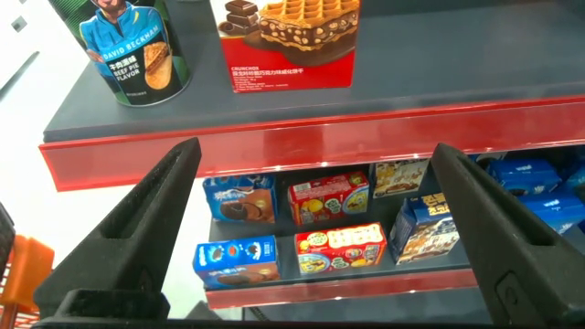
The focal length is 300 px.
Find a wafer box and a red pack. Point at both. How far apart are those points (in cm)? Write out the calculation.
Wafer box: at (287, 37), depth ~ 20.5 cm
Red pack: at (327, 197), depth ~ 56.2 cm
Difference across the image ~ 16.2 cm
Depth difference = 56.2 - 20.5 = 35.7 cm
Straight-line distance = sqrt(difference across the image**2 + depth difference**2) = sqrt(16.2**2 + 35.7**2) = 39.2 cm
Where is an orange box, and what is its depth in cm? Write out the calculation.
Pixel: (345, 247)
Edges: (297, 254), (386, 242)
Span in pixels = sqrt((386 - 297)**2 + (254 - 242)**2) = 90 px
Actual span ~ 14.3 cm
Distance from the camera = focal length * actual span / span in pixels = 300 * 14.3 / 90 = 47.7 cm
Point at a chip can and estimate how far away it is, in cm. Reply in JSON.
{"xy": [121, 28], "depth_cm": 19.9}
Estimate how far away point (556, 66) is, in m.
0.24
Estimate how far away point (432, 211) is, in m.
0.43
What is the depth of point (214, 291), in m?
0.52
